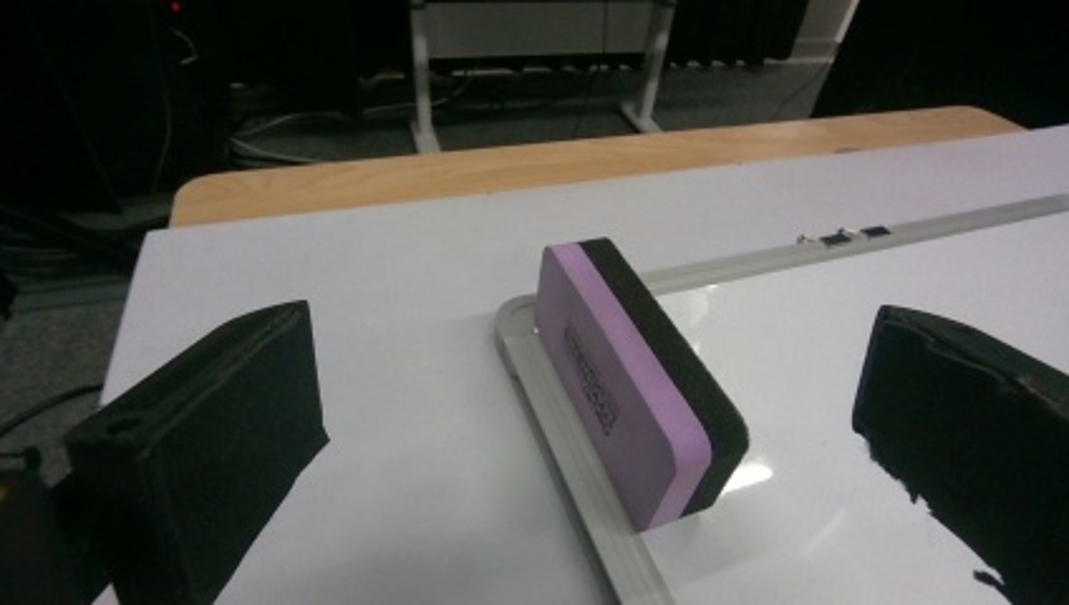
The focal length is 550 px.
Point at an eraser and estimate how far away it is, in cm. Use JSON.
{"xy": [661, 422], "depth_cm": 16.3}
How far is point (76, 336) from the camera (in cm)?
106.0
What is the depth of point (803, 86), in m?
2.434
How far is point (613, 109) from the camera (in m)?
2.038
